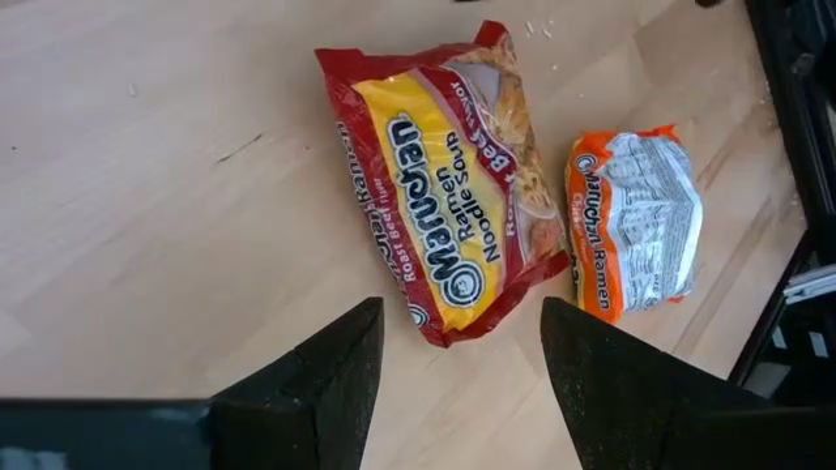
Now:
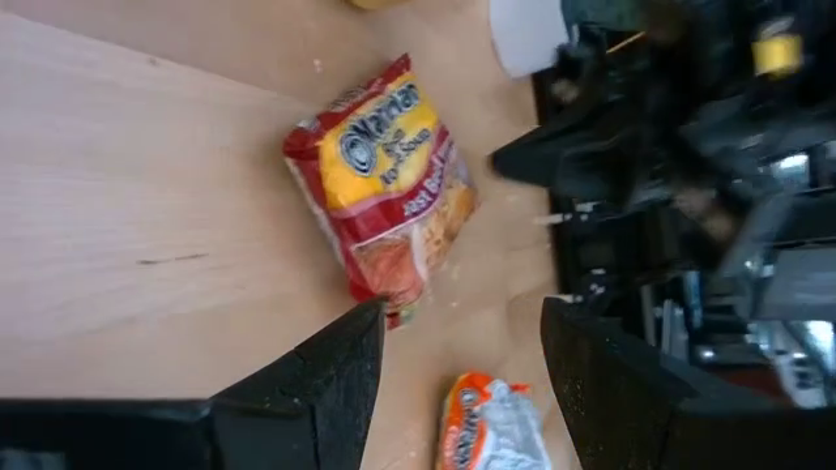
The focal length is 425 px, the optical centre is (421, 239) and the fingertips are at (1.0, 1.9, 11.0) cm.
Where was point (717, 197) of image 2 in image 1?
out of view
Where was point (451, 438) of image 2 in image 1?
[576, 204]
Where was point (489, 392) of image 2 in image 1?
[609, 150]
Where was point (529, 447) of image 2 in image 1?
[671, 190]
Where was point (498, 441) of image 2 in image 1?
[628, 196]
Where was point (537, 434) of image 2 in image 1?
[682, 175]
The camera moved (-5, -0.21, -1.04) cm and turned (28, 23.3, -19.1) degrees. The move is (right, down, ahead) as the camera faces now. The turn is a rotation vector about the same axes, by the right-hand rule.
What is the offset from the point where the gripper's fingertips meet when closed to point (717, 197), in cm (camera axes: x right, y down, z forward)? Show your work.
Same point in image 1: out of view, so can't triangulate
Estimated depth ≈ 19.5 cm
Right of the camera ≈ 13.8 cm
Down from the camera ≈ -2.0 cm
From the fingertips = (right, down, depth) - fingertips = (13.8, -2.0, 19.5) - (1.0, 1.9, 11.0) = (12.8, -3.9, 8.5) cm
Between the fingers? no
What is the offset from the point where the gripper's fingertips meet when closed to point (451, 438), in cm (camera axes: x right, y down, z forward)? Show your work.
Same point in image 1: (576, 204)
Lens distortion: small
Corrected for the turn = (576, 204) rotated by (-28, -23.3, 19.1) degrees = (369, 444)
Parallax in x = 369 - 451 = -82 px
Pixels from centre = 369 - 421 = -52 px
Depth = (focal length × move right - pixels from centre × move ahead) / parallax = (425 × (-5) - (-52) × (-1.04)) / (-82) = (-2125 - 54.08) / (-82) = -2179.08 / (-82) = 26.6 cm
Right of the camera = (x - centre x) × depth / focal length = (451 - 421) × 26.6 / 425 = 1.9 cm
Down from the camera = (y - centre y) × depth / focal length = (438 - 239) × 26.6 / 425 = 12.5 cm
From the fingertips = (right, down, depth) - fingertips = (1.9, 12.5, 26.6) - (1.0, 1.9, 11.0) = (0.9, 10.6, 15.6) cm
Between the fingers? no
